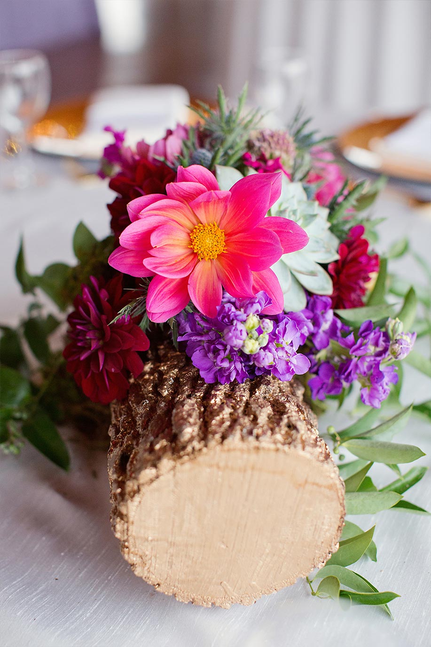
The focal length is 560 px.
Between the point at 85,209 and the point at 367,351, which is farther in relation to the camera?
the point at 85,209

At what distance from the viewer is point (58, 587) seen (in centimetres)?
47

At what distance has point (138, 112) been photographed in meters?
1.12

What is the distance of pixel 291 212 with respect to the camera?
498mm

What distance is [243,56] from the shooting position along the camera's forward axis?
273 cm

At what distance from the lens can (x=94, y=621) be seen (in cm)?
45

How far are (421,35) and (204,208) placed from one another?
2.36 meters

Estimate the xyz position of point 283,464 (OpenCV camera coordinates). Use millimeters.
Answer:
(47, 99, 392)

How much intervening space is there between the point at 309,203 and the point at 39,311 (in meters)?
0.42

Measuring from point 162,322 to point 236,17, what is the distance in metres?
2.81

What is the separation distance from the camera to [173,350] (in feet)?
1.65

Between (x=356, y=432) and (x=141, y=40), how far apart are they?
400 cm

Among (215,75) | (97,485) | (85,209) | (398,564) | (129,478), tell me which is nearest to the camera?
(129,478)

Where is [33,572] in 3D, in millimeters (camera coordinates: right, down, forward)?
(-158, 216, 485)

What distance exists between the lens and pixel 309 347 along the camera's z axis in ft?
1.80

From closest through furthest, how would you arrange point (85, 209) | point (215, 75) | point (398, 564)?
point (398, 564) < point (85, 209) < point (215, 75)

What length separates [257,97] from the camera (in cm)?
119

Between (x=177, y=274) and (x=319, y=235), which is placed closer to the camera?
(x=177, y=274)

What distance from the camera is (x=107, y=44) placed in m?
3.58

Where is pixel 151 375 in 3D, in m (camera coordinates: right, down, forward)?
(-0.06, 0.05, 0.48)

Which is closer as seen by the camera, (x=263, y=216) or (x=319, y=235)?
(x=263, y=216)

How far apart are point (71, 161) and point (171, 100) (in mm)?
243

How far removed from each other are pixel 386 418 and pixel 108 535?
340 mm
